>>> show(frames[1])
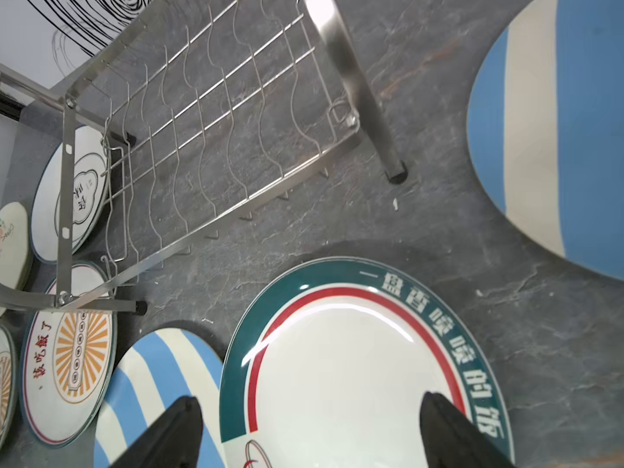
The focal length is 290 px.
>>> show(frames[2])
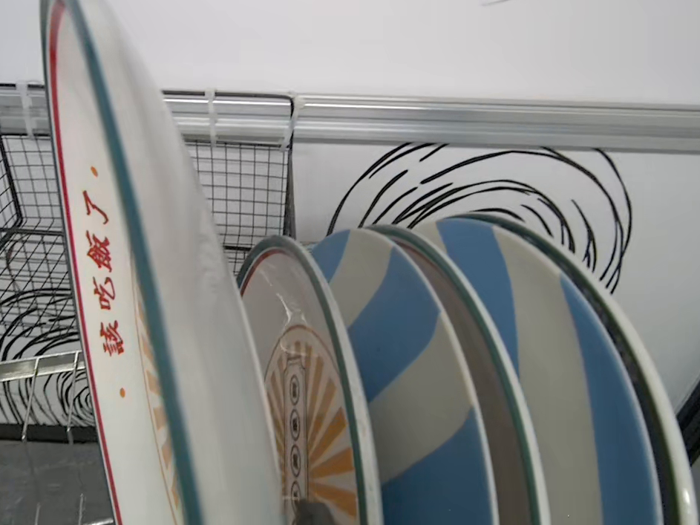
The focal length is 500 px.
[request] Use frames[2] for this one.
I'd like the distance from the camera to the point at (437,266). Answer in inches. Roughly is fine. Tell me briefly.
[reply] Roughly 7 inches.
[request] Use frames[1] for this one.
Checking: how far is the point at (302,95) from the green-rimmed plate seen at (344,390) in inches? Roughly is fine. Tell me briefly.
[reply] Close to 10 inches.
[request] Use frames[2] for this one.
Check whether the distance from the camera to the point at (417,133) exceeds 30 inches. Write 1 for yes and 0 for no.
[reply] 0
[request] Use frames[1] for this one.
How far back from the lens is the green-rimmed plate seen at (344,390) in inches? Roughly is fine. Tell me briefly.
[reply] Looks like 8 inches.
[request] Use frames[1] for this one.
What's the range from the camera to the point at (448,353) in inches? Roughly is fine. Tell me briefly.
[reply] Roughly 7 inches from the viewpoint.
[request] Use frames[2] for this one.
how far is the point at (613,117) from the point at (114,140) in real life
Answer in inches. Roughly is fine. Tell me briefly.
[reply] Close to 19 inches.
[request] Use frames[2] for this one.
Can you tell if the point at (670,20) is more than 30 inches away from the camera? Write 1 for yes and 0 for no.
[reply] 0
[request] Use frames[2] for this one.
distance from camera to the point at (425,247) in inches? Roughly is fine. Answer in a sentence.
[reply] I'd estimate 7 inches.
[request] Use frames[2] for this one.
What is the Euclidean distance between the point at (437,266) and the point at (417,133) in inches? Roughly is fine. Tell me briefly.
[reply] Just about 12 inches.
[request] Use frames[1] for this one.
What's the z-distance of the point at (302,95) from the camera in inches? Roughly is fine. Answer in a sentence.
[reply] The camera is 12 inches from the point at (302,95).
